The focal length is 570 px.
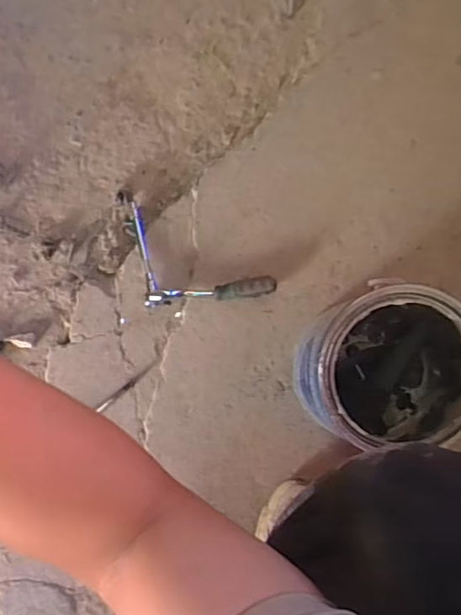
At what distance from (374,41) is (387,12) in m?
0.035

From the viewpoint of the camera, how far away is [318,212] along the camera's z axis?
0.673 m

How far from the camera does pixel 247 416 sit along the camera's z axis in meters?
0.644

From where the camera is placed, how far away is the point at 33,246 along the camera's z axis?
0.666 metres

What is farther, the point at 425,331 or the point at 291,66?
the point at 291,66

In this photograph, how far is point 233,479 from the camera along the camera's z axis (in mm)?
638

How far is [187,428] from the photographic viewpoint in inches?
25.27

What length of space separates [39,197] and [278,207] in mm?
279

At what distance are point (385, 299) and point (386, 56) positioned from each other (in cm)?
33.7

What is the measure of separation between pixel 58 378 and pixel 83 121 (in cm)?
30.3

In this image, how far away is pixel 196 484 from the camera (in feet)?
2.074

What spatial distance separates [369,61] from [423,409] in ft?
1.321

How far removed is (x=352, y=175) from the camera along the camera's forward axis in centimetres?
68.2

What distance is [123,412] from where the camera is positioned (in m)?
0.646

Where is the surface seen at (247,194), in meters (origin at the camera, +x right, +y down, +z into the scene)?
(0.019, -0.128, 0.672)

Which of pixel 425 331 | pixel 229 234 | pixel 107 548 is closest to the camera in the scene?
pixel 107 548

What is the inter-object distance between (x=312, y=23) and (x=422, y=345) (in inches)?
15.61

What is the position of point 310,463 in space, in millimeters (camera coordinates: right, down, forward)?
(92, 179, 639)

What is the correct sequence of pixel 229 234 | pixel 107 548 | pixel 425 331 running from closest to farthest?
pixel 107 548
pixel 425 331
pixel 229 234

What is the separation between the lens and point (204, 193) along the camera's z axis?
26.62 inches

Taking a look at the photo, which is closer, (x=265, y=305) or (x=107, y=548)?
(x=107, y=548)

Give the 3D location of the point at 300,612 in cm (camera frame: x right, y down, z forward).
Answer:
(3.1, 13.2, 23.6)
